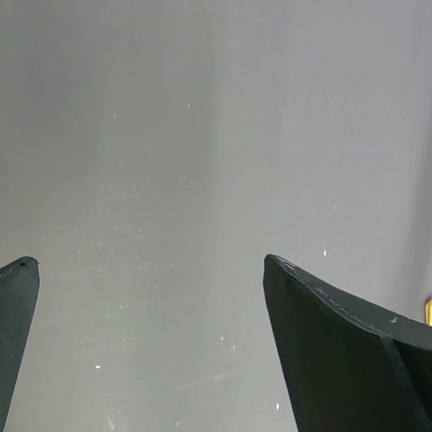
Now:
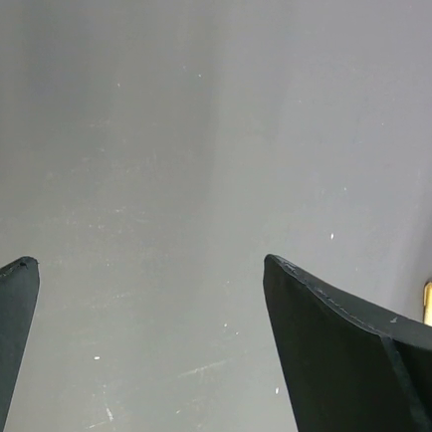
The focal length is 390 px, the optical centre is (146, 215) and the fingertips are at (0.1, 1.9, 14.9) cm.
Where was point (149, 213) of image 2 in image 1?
[148, 230]
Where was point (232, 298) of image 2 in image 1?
[232, 312]
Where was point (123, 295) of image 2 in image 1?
[123, 307]
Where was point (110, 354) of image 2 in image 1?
[112, 364]
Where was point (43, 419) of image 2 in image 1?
[46, 426]
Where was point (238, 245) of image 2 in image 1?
[237, 261]
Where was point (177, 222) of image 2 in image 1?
[175, 239]
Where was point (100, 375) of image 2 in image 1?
[101, 384]
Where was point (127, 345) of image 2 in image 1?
[128, 356]
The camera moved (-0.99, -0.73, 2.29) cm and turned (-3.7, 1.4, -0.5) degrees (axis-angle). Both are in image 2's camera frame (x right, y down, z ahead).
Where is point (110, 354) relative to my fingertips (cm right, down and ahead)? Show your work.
Match in image 1: (112, 364)
Lens distortion: small
Corrected for the turn = (112, 364) rotated by (3.7, -1.4, 0.5) degrees = (102, 336)
Shift in y = 336 − 354 = -18 px
Pixels from centre = 336 − 215 = 121 px
Depth = (focal length × move down − pixels from centre × move ahead) ÷ shift = (390 × (-0.73) − 121 × 2.29) ÷ (-18) = (-284.7 − 277.09) ÷ (-18) = -561.79 ÷ (-18) = 31.2 cm
Right of the camera = (x − centre x) × depth ÷ focal length = (110 − 146) × 31.2 ÷ 390 = -2.9 cm
Down from the camera = (y − centre y) × depth ÷ focal length = (354 − 215) × 31.2 ÷ 390 = 11.1 cm
Offset = (right, down, depth) − fingertips = (-2.9, 11.1, 31.2) − (0.1, 1.9, 14.9) = (-3.0, 9.2, 16.3) cm
Is that point where the fingertips would close? no
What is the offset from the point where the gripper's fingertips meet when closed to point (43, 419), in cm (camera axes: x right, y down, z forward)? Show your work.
Match in image 1: (46, 426)
Lens distortion: small
Corrected for the turn = (46, 426) rotated by (3.7, -1.4, 0.5) degrees = (37, 395)
Shift in y = 395 − 419 = -24 px
Pixels from centre = 395 − 215 = 180 px
Depth = (focal length × move down − pixels from centre × move ahead) ÷ shift = (390 × (-0.73) − 180 × 2.29) ÷ (-24) = (-284.7 − 412.2) ÷ (-24) = -696.9 ÷ (-24) = 29.0 cm
Right of the camera ≈ -7.8 cm
Down from the camera ≈ 15.3 cm
Offset = (right, down, depth) − fingertips = (-7.8, 15.3, 29.0) − (0.1, 1.9, 14.9) = (-7.9, 13.4, 14.1) cm
Is that point where the fingertips would close? no
